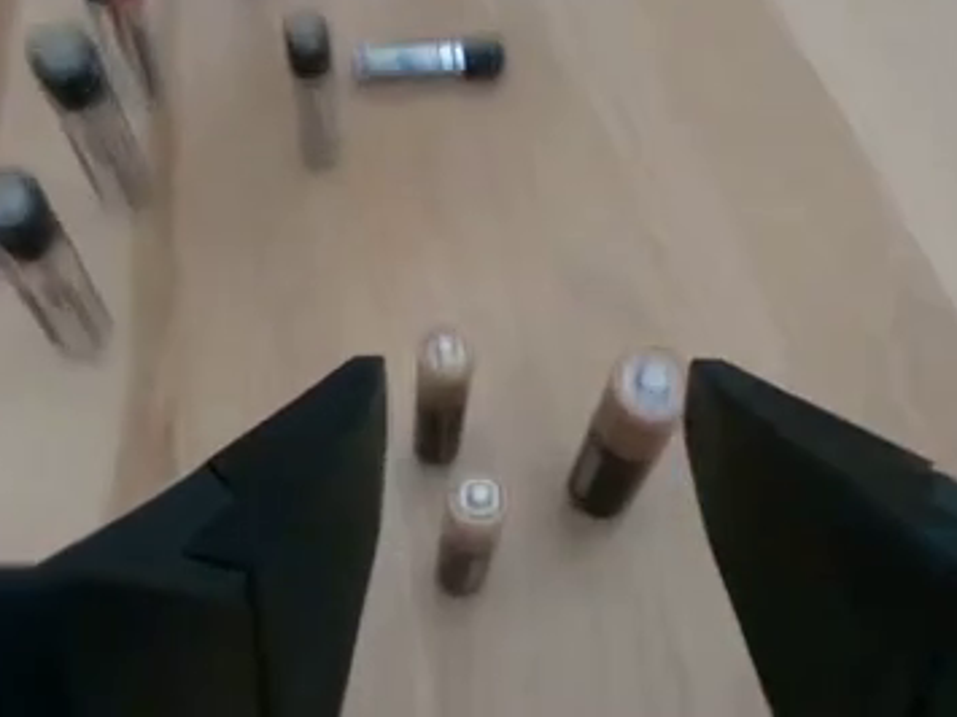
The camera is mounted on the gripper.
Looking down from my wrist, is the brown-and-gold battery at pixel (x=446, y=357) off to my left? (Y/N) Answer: Y
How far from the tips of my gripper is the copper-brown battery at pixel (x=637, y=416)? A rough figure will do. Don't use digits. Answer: four centimetres
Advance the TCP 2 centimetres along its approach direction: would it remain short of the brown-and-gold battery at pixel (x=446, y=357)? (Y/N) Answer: Y
